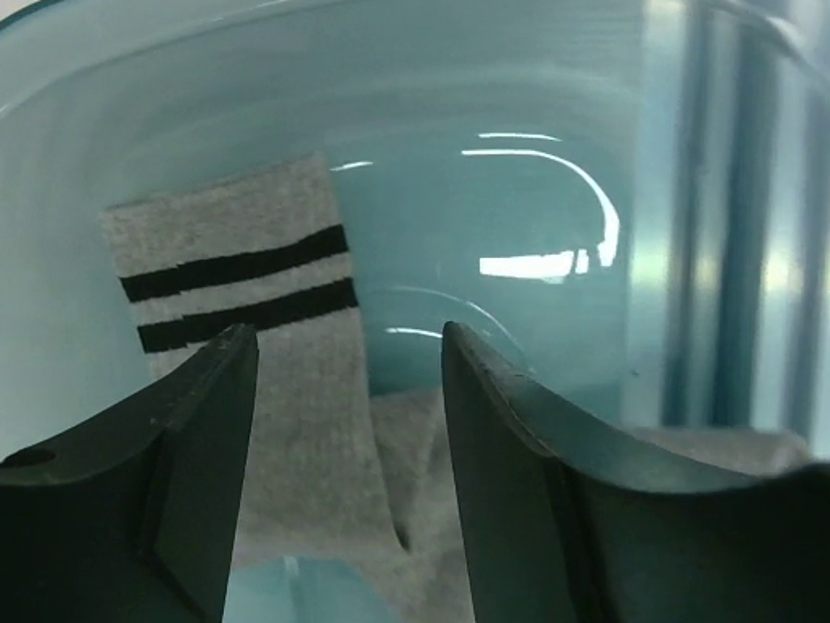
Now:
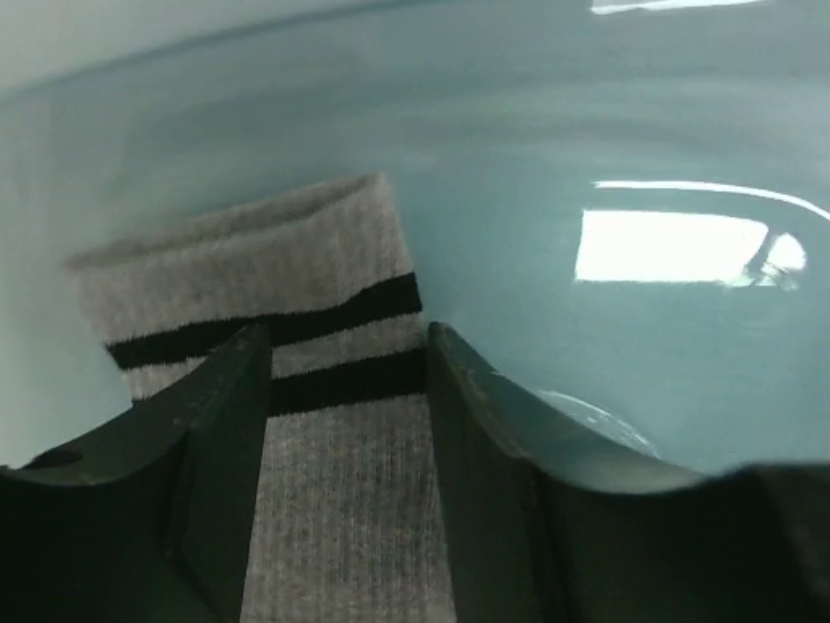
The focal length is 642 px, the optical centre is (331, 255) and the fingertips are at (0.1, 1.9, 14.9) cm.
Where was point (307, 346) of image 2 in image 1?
[268, 280]
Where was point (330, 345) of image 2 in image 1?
[285, 279]
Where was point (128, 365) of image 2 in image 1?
[137, 298]
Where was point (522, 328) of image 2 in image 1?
[414, 249]
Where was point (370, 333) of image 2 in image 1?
[313, 269]
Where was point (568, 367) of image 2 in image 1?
[447, 274]
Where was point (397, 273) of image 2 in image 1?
[330, 223]
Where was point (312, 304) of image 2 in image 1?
[271, 243]
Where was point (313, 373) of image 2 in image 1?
[273, 301]
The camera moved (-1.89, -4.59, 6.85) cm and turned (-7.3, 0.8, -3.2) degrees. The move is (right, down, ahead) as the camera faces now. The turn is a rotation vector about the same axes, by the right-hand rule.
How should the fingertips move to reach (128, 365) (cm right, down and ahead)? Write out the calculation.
Same point in image 1: (137, 298)
Lens distortion: small
With the camera's turn undone = (137, 298) rotated by (7.3, -0.8, 3.2) degrees = (127, 205)
Disparity in y = 205 - 365 = -160 px
Pixels from centre = 205 - 255 = -50 px
Depth = (focal length * move down - pixels from centre * move ahead) / disparity = (642 * (-4.59) - (-50) * 6.85) / (-160) = (-2946.78 - (-342.5)) / (-160) = -2604.28 / (-160) = 16.3 cm
Right of the camera = (x - centre x) * depth / focal length = (128 - 331) * 16.3 / 642 = -5.2 cm
Down from the camera = (y - centre y) * depth / focal length = (365 - 255) * 16.3 / 642 = 2.8 cm
Offset = (right, down, depth) - fingertips = (-5.2, 2.8, 16.3) - (0.1, 1.9, 14.9) = (-5.3, 0.9, 1.4) cm
Between the fingers? no
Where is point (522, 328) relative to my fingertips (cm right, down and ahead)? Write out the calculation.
Same point in image 1: (414, 249)
Lens distortion: small
With the camera's turn undone = (414, 249) rotated by (7.3, -0.8, 3.2) degrees = (408, 171)
Disparity in y = 171 - 328 = -157 px
Pixels from centre = 171 - 255 = -84 px
Depth = (focal length * move down - pixels from centre * move ahead) / disparity = (642 * (-4.59) - (-84) * 6.85) / (-157) = (-2946.78 - (-575.4)) / (-157) = -2371.38 / (-157) = 15.1 cm
Right of the camera = (x - centre x) * depth / focal length = (522 - 331) * 15.1 / 642 = 4.5 cm
Down from the camera = (y - centre y) * depth / focal length = (328 - 255) * 15.1 / 642 = 1.7 cm
Offset = (right, down, depth) - fingertips = (4.5, 1.7, 15.1) - (0.1, 1.9, 14.9) = (4.4, -0.2, 0.2) cm
Between the fingers? maybe
